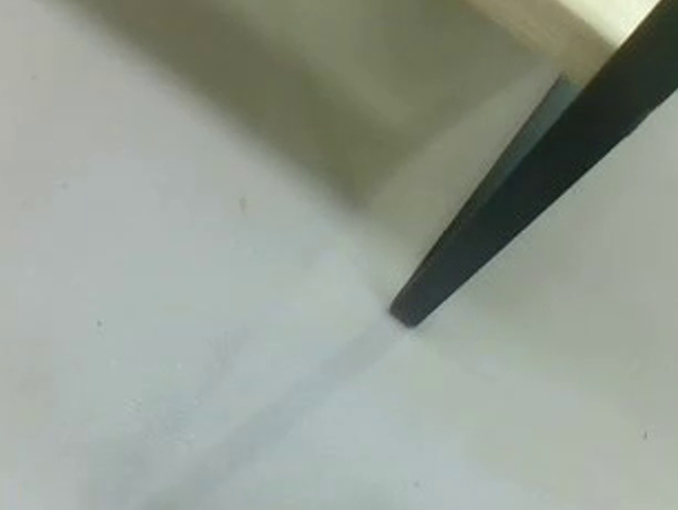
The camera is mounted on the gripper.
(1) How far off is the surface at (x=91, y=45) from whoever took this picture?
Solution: 29.2 centimeters
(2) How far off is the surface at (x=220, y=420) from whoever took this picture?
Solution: 25.8 centimeters
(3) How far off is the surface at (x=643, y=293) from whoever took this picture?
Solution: 29.9 centimeters
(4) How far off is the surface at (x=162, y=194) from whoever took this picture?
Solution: 27.8 centimeters
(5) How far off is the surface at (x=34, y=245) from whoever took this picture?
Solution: 26.5 centimeters
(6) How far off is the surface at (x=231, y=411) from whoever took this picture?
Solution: 26.0 centimeters
